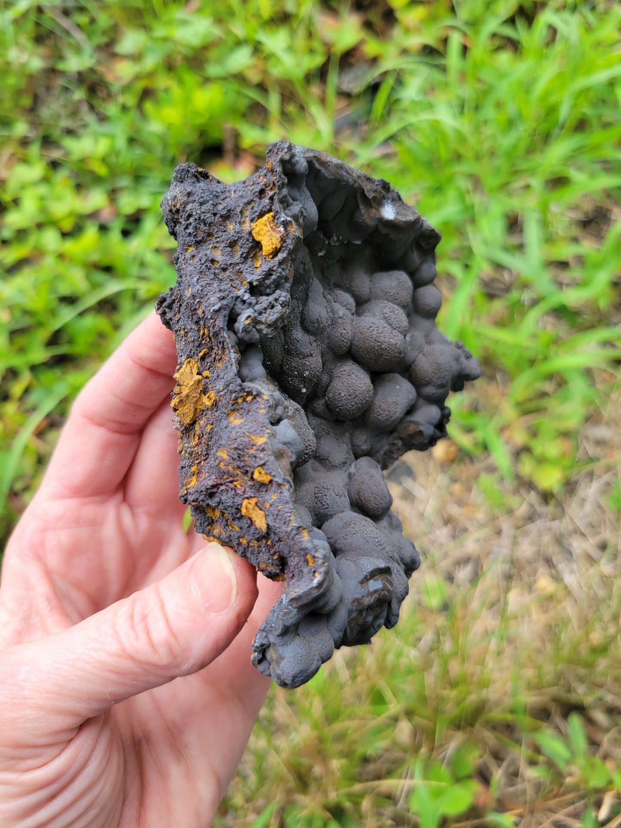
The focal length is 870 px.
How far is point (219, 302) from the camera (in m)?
0.221
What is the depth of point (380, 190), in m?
0.253
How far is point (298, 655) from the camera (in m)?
0.206
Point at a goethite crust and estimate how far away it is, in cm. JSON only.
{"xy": [306, 385], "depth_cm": 24.7}
